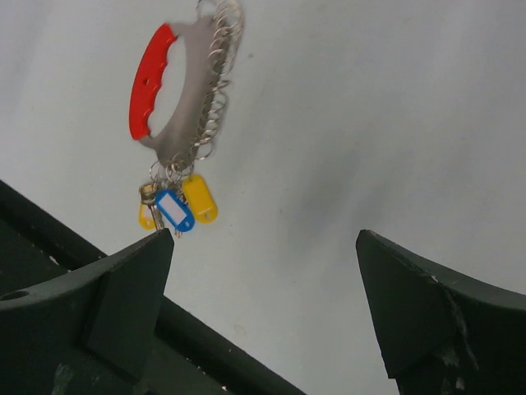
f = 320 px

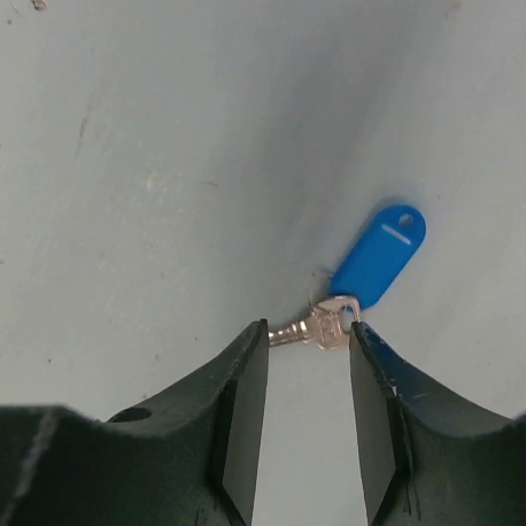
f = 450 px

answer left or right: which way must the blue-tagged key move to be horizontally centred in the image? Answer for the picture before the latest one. right
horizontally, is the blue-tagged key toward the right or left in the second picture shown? right
